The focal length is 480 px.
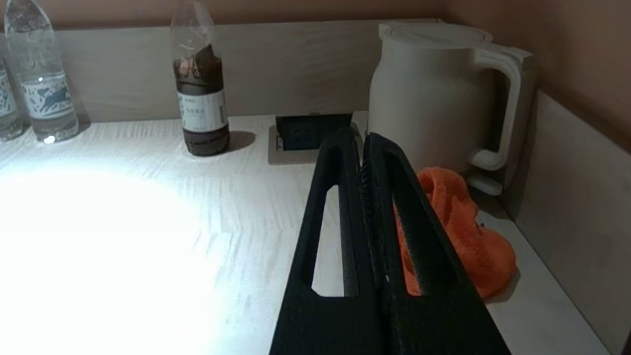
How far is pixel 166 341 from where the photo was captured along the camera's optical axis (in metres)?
0.403

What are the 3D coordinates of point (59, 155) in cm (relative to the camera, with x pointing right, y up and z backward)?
(-36.8, 3.2, -69.7)

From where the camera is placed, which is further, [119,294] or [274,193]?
[274,193]

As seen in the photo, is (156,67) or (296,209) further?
(156,67)

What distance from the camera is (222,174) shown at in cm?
63.7

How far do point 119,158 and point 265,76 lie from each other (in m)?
0.252

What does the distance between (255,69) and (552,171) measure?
0.478 m

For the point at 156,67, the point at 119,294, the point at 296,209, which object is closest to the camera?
the point at 119,294

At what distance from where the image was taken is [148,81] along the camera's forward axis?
76.2cm

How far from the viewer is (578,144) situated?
1.301ft

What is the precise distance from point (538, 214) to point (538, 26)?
0.189 metres

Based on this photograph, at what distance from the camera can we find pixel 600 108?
0.394 meters

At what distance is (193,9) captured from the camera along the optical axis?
0.599 metres

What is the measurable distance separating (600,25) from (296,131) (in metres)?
0.418

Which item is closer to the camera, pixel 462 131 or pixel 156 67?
pixel 462 131

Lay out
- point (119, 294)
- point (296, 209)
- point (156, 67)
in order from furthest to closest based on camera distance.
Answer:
1. point (156, 67)
2. point (296, 209)
3. point (119, 294)

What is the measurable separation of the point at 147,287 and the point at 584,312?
1.291ft

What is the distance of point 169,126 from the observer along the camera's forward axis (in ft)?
2.523

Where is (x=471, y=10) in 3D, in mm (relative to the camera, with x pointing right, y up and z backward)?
(209, 224, -637)

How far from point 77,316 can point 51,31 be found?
44.6cm

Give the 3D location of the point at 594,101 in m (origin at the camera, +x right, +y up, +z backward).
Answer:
(0.237, 0.065, -0.402)

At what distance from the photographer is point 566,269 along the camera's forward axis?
43.1cm

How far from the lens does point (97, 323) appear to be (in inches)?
16.52
